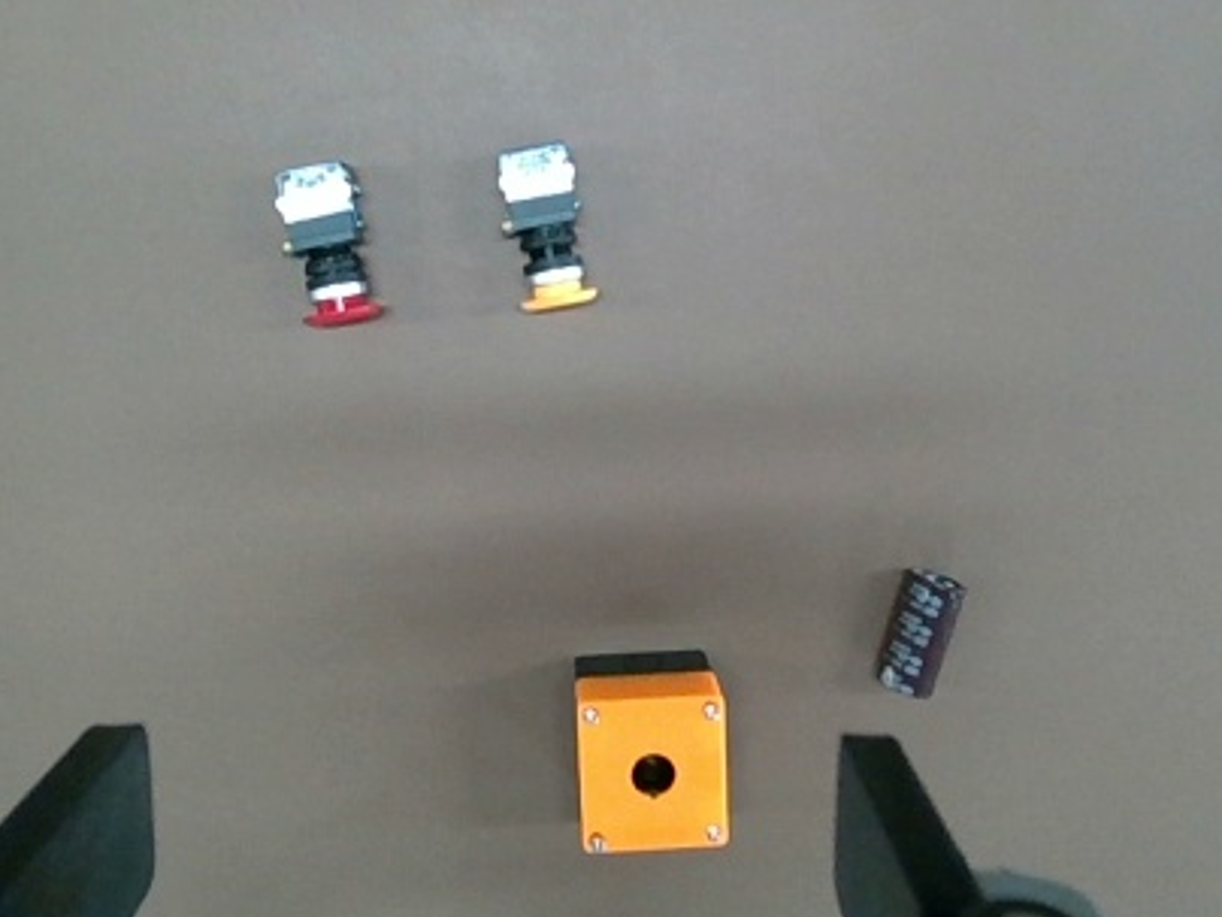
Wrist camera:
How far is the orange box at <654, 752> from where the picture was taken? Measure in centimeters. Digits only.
57.1
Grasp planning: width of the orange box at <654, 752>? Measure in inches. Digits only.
2.9
